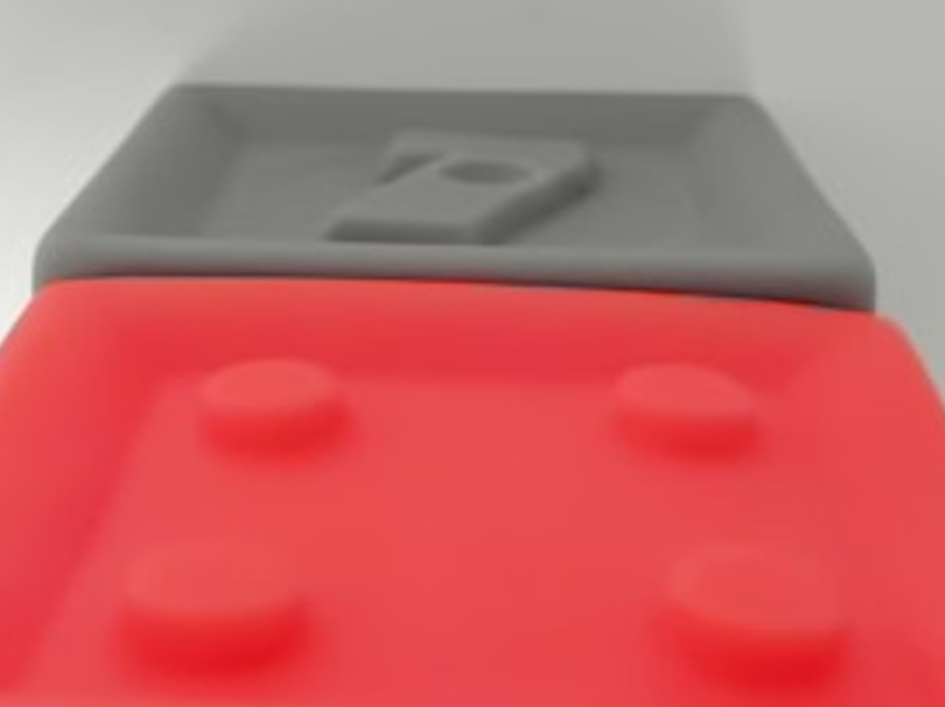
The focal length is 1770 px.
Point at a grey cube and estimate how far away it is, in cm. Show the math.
Position in the image: (239, 180)
Opposite edges: (91, 179), (822, 202)
Span in pixels = √((822 - 91)² + (202 - 179)²) = 731 px
Actual span ≈ 5.2 cm
Depth = focal length · actual span / span in pixels = 1770 · 5.2 / 731 = 12.6 cm
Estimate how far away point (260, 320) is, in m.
0.099
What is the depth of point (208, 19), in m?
0.160
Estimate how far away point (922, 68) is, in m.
0.161
